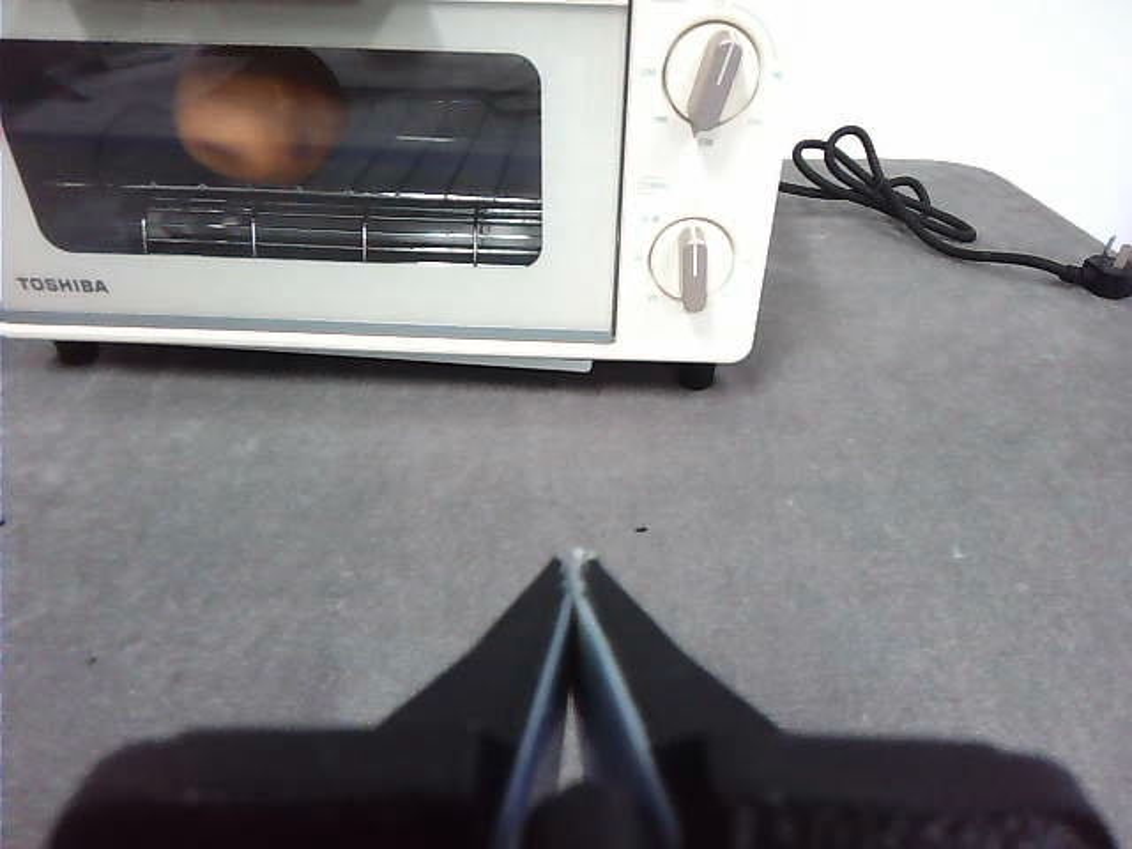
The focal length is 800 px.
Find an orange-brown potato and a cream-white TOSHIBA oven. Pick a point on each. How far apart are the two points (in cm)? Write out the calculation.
Orange-brown potato: at (260, 110), depth ≈ 32.5 cm
Cream-white TOSHIBA oven: at (559, 213), depth ≈ 34.3 cm
Gap across the image ≈ 12.6 cm
Depth gap = 34.3 - 32.5 = 1.8 cm
Straight-line distance = √(gap across the image² + depth gap²) = √(12.6² + 1.8²) = 12.7 cm
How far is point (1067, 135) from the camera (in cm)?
74.0
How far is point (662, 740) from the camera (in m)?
0.077
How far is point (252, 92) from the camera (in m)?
0.321
